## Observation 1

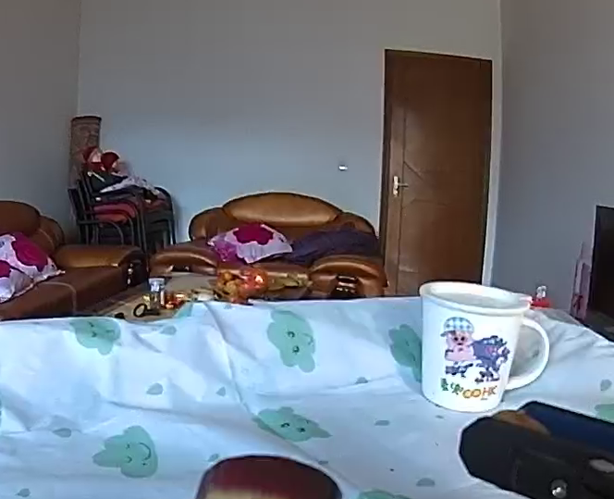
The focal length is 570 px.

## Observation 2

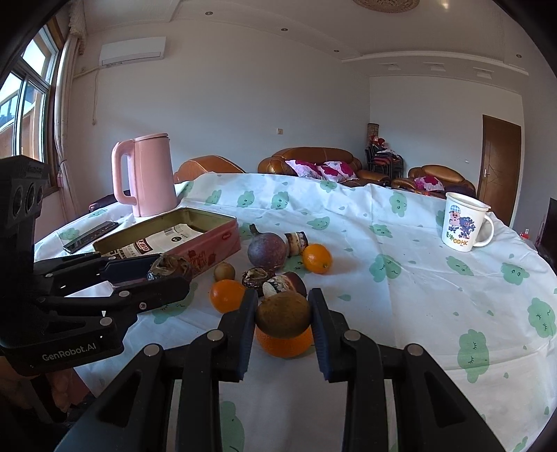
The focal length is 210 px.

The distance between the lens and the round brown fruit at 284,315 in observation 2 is 0.3 feet.
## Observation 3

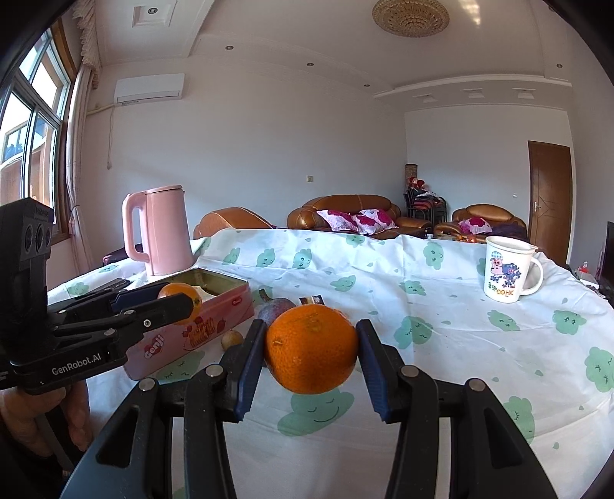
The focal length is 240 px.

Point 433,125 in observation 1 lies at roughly 14.7 feet from the camera.
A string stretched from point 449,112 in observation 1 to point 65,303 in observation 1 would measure 10.7 feet.
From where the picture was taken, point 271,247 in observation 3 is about 1.9 feet away.
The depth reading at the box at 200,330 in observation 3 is 0.8 feet.
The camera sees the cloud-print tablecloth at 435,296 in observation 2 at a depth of 0.7 feet.
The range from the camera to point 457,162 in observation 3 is 11.3 feet.
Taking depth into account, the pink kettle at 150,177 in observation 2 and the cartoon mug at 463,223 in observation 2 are 2.3 feet apart.
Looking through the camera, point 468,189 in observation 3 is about 11.2 feet away.
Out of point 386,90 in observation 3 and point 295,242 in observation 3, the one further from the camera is point 386,90 in observation 3.
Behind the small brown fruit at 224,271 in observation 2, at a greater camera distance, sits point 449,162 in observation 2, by 8.8 feet.
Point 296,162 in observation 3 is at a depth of 9.5 feet.
